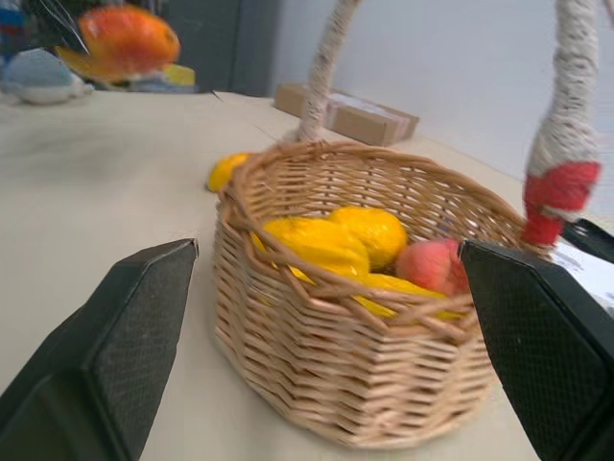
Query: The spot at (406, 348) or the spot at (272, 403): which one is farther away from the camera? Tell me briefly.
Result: Looks like the spot at (272, 403).
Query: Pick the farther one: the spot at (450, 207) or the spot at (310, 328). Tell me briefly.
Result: The spot at (450, 207) is more distant.
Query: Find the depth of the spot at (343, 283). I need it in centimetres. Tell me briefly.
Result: 15.5 cm from the camera.
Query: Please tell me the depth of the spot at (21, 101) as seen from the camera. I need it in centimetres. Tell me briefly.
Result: Maybe 55.3 cm.
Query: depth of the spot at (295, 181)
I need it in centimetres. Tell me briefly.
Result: Roughly 30.2 cm.
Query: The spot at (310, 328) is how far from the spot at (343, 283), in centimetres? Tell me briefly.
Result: The distance is about 2.8 cm.
